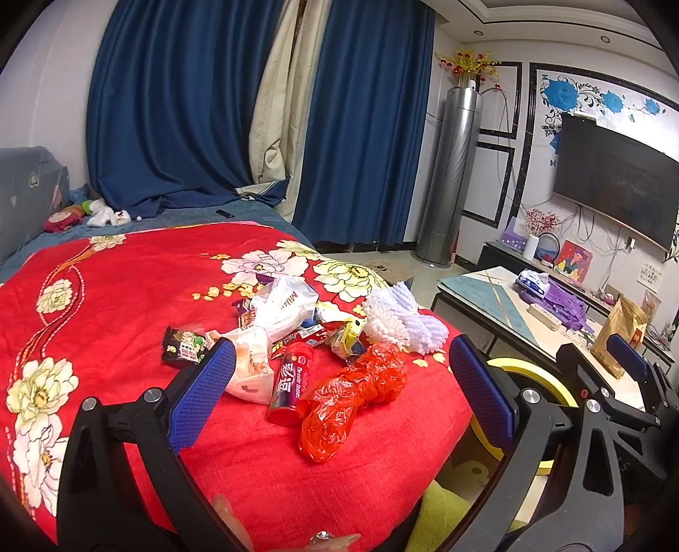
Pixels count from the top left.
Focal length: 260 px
Question: How far away from the viewer does pixel [184, 150] sit?
Answer: 52 inches.

Question: How far is the red tube-shaped can from me, looking through this camera?
Answer: 9 inches.

Question: Give the pixel coordinates of the crumpled red plastic bag.
Answer: [352, 391]

Question: For this image, determine the depth of the dark snack wrapper at [185, 346].
Answer: 9 inches.

Question: Estimate how far from the lens pixel [232, 161] is.
Answer: 59 inches.

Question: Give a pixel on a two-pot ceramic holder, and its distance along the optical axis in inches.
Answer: I don't see the two-pot ceramic holder anywhere in the frame.

